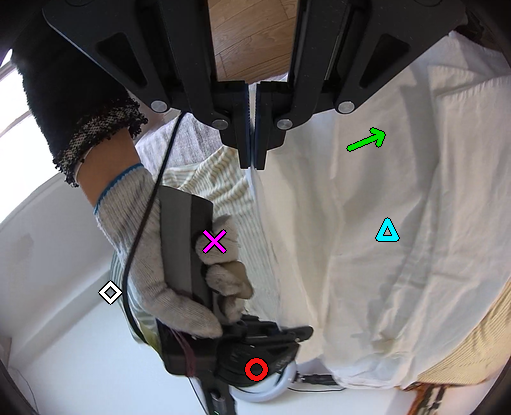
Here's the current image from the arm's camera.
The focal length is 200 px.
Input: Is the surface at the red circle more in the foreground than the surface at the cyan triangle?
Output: yes
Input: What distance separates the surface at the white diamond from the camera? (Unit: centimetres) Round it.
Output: 94
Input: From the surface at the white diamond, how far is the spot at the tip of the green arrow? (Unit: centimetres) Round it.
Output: 141
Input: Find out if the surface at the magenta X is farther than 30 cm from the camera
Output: no
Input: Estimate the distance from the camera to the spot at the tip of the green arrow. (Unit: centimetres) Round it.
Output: 11
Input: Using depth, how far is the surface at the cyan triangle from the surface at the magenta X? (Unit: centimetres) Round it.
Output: 14
